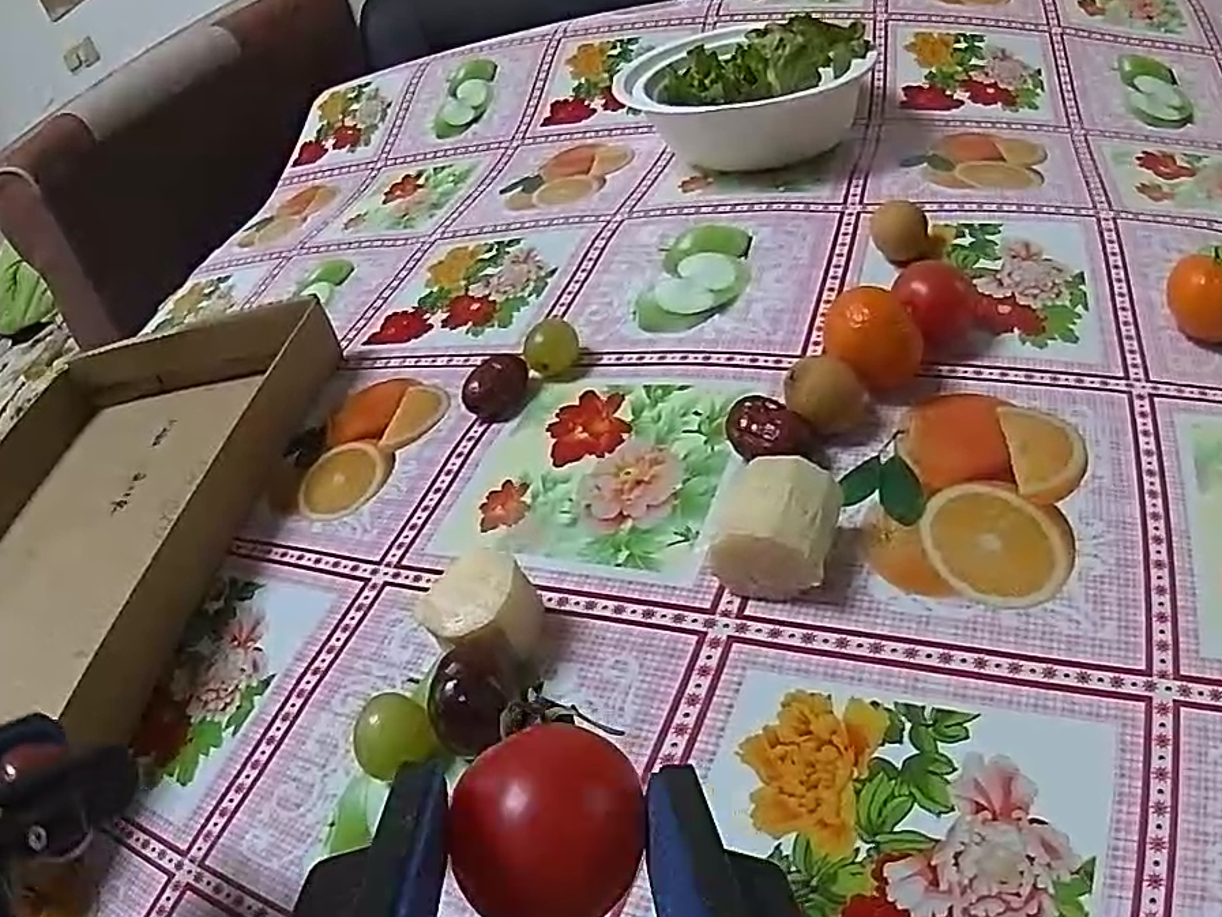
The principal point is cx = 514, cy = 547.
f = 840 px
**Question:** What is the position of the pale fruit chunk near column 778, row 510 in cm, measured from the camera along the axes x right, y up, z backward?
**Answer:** (6.2, 1.6, -21.3)

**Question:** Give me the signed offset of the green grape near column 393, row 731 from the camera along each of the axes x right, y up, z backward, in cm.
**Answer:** (-4.0, -4.3, -22.0)

